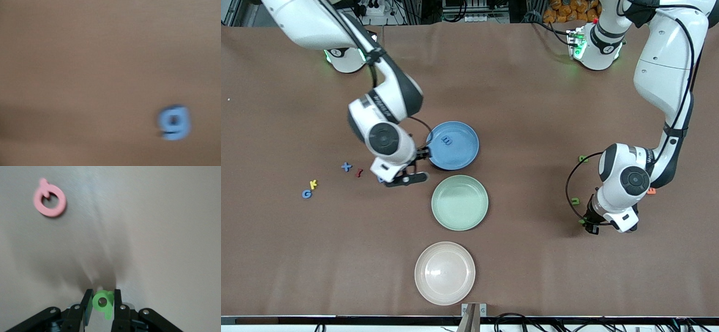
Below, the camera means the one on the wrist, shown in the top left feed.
Looking through the camera, the point at [159, 20] is about 25.2cm away.
The point at [125, 73] has a depth from the camera of 25.9cm.
The straight-line distance between the point at [125, 73] and the point at [110, 104] is 3.2cm.
In the real scene, the point at [32, 163] and the point at [112, 61] are separated by 12.6cm, point to point.
The point at [110, 104] sits 26.4cm from the camera.
The distance separating the point at [159, 20] and the point at [131, 94] is roughly 6.7cm.
